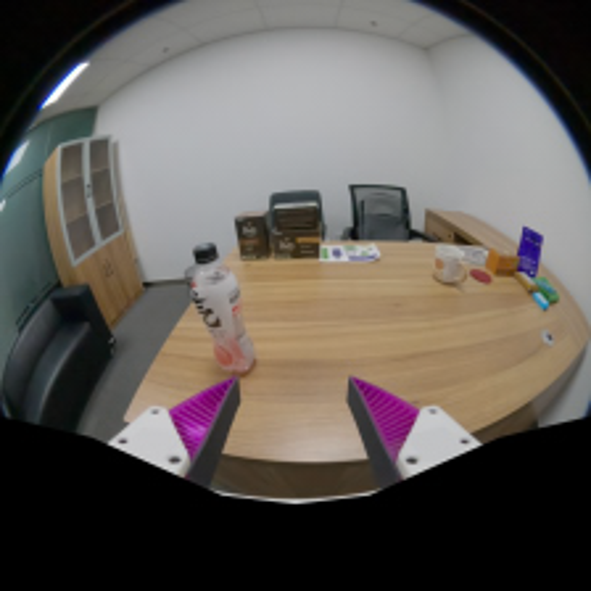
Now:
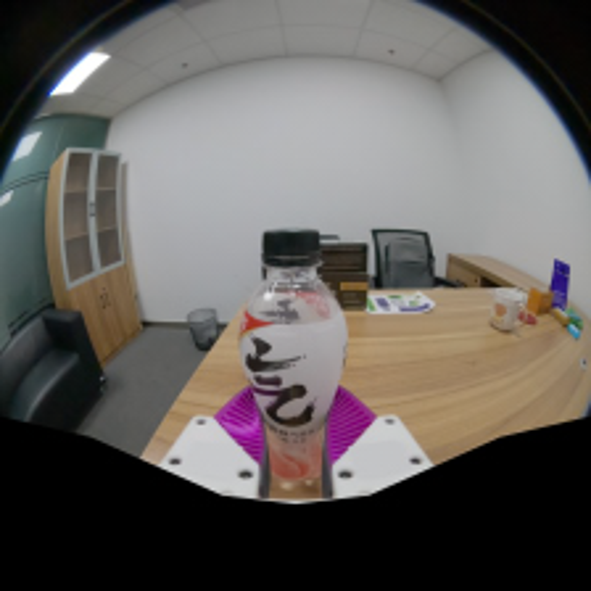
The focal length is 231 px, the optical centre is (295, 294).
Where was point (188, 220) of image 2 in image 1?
[180, 185]
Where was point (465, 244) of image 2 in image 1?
[448, 200]
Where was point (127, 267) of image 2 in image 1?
[126, 235]
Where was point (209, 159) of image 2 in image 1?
[196, 128]
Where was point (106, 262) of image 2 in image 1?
[106, 234]
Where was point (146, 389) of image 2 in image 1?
[151, 343]
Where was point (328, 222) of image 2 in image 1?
[310, 178]
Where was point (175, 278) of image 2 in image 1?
[171, 239]
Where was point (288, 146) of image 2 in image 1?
[270, 110]
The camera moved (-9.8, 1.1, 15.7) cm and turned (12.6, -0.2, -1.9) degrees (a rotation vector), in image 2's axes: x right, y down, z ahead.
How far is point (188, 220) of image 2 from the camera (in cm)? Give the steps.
In image 1: (180, 185)
Lens distortion: too large to triangulate
Depth by eye ≈ 171.6 cm
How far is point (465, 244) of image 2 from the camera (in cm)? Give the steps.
In image 1: (448, 200)
Lens distortion: too large to triangulate
Depth by eye ≈ 160.8 cm
